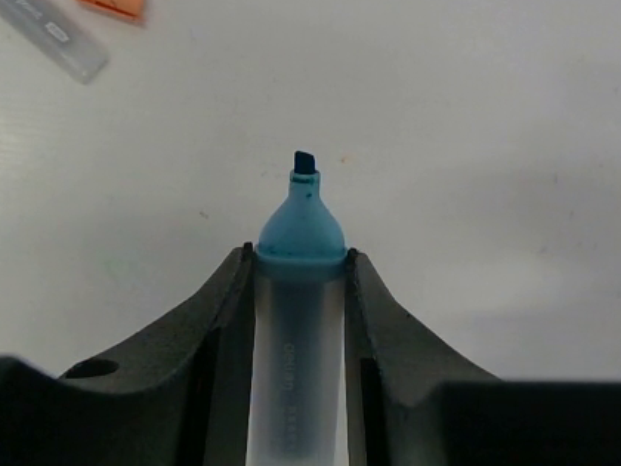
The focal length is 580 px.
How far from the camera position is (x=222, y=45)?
37.0cm

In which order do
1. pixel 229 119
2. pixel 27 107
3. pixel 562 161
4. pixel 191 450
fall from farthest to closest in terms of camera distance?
pixel 562 161 → pixel 229 119 → pixel 27 107 → pixel 191 450

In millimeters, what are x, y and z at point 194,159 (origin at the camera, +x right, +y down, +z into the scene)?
(-74, -47, 368)

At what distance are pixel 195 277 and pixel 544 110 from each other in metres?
0.333

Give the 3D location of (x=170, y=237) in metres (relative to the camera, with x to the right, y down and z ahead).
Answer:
(-0.087, 0.002, 0.366)

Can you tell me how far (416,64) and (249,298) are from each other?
0.356 m

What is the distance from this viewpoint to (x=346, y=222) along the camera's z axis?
41.8cm

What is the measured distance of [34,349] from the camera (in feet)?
1.107

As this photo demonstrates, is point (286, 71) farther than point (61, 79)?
Yes

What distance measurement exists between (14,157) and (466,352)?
0.357 metres

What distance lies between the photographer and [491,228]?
0.476 metres

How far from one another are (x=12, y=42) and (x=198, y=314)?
0.290m

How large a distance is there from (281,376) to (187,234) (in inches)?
9.17

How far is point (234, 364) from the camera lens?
4.09 inches

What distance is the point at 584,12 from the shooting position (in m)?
0.510

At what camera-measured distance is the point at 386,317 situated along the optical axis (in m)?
0.100

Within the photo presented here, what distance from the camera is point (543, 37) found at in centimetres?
49.0

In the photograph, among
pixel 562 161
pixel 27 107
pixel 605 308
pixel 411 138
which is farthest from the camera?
pixel 605 308

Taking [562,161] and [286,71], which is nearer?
[286,71]

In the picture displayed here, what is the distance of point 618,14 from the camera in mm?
531

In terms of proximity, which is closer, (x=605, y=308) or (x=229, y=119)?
(x=229, y=119)

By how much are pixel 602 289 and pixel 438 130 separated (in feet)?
0.785

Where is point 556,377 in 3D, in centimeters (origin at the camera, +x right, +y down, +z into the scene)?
(22.1, 13.0, 52.0)
